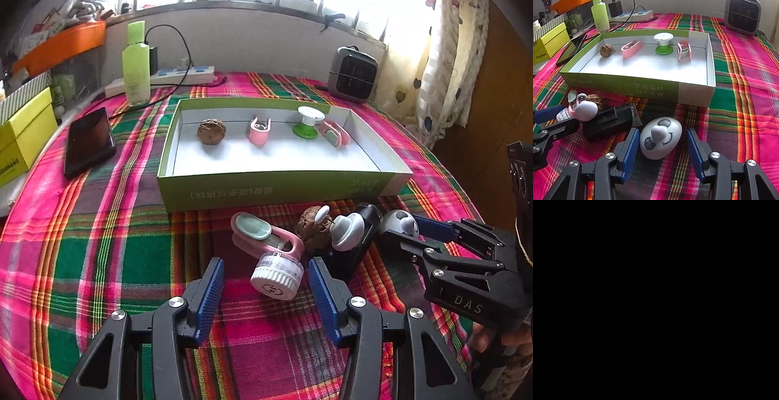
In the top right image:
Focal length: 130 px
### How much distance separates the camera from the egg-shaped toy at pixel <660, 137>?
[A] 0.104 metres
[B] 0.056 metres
A

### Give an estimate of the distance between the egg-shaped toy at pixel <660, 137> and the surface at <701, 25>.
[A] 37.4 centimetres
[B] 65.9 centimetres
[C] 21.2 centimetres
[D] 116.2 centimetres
A

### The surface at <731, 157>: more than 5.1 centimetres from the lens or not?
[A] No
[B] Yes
B

